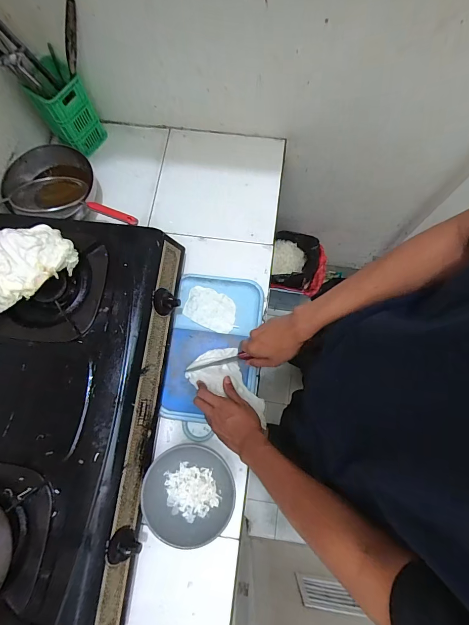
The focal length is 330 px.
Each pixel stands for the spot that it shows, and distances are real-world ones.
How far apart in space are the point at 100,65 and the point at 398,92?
633 mm

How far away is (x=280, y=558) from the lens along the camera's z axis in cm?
123.9

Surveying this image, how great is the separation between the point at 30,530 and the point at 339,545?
0.468 metres

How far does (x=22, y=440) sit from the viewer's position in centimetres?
54.4

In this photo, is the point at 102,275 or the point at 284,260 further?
the point at 284,260

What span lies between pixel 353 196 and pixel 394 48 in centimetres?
44.8

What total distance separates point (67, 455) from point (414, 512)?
502 millimetres

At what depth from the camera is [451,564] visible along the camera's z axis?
221 millimetres

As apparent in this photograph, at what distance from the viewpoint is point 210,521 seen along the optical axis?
598 millimetres

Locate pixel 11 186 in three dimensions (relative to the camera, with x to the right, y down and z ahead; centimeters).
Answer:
(-48.6, -27.6, 72.8)

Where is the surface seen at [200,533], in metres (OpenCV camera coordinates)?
(-0.060, 0.388, 0.586)

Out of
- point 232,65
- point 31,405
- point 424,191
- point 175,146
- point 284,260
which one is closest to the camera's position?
point 31,405

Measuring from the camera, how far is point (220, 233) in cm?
77.0

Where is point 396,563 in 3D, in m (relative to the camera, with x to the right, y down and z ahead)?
(0.143, 0.222, 0.295)

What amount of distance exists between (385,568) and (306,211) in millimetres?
1021

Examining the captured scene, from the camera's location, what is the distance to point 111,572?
533 millimetres

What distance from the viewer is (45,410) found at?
0.559 metres

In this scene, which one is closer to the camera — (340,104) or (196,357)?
(196,357)

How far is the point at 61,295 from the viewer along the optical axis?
0.618m

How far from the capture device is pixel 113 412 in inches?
22.19

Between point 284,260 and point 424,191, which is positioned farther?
point 284,260

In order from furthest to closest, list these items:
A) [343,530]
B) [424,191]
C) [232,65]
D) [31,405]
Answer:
[424,191]
[232,65]
[31,405]
[343,530]

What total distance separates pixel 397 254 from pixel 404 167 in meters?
0.616
